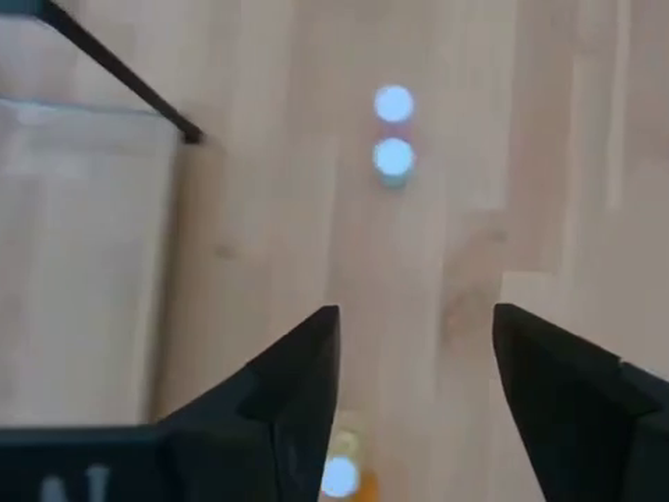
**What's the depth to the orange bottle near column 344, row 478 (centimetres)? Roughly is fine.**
Approx. 30 cm

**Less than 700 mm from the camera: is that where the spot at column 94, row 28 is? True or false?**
True

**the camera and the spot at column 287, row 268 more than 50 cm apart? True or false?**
False

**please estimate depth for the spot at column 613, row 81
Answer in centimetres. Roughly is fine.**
Approx. 35 cm

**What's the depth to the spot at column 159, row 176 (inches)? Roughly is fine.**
Approx. 14 in

